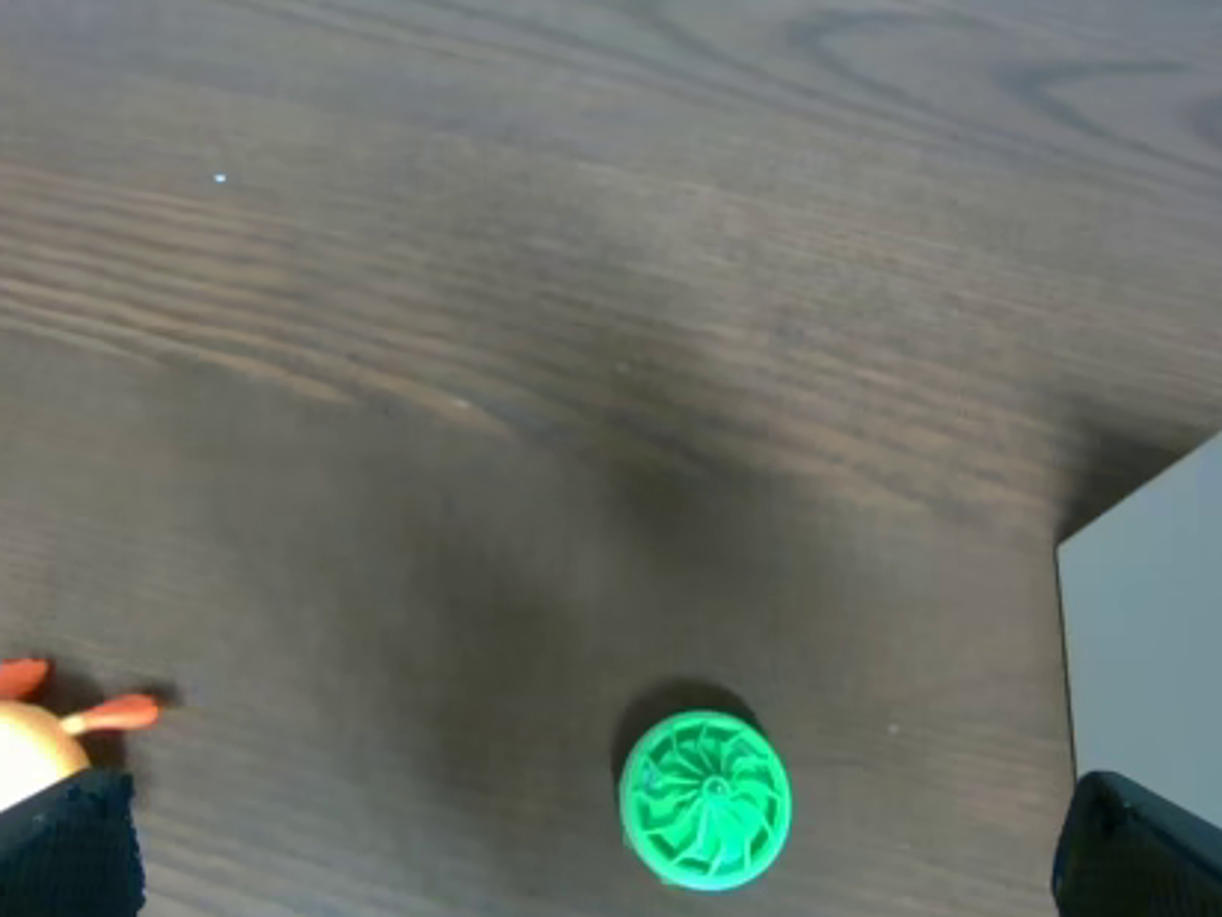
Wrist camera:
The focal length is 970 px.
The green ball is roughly 0.05m across.
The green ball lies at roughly 0.29m from the camera.
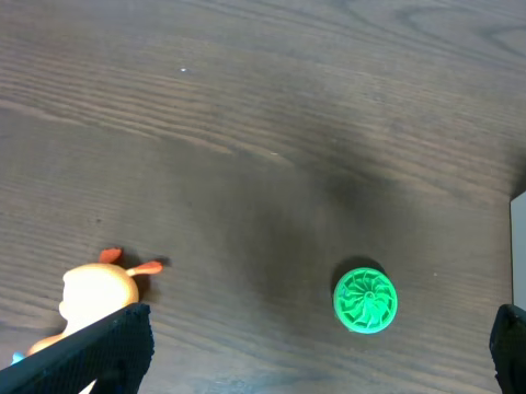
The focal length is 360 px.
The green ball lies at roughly 0.29m from the camera.
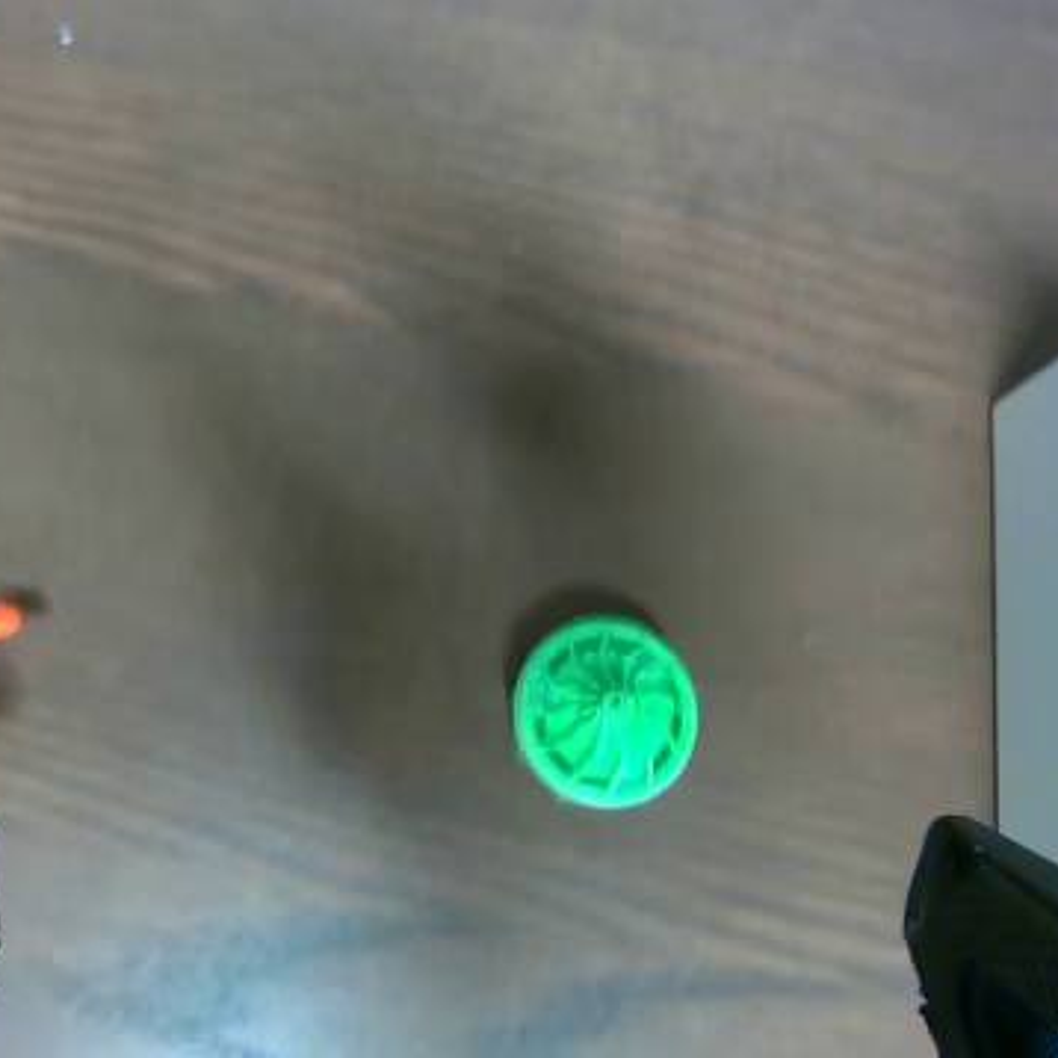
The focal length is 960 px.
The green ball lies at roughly 0.27m from the camera.
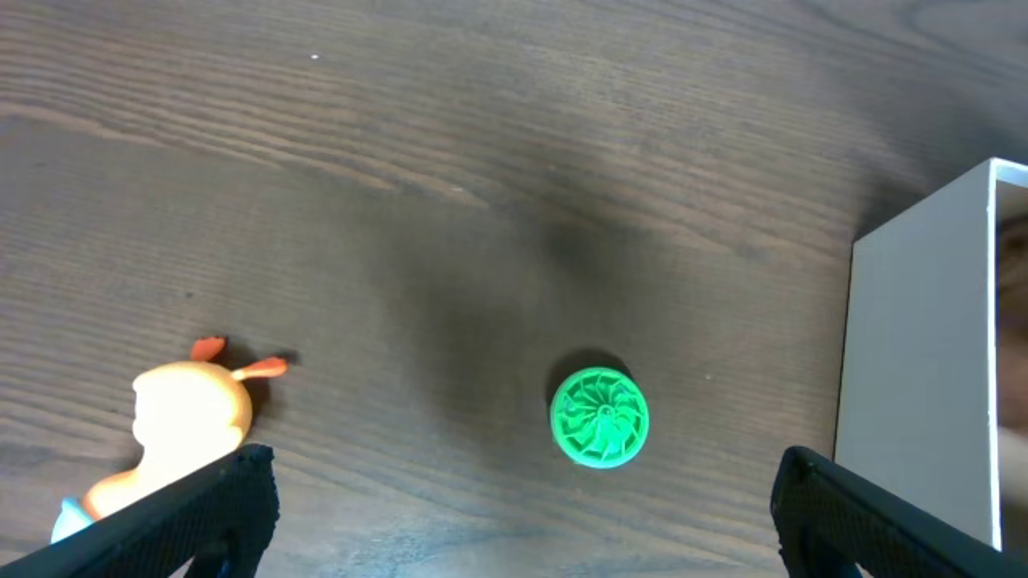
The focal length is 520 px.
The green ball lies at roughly 0.27m from the camera.
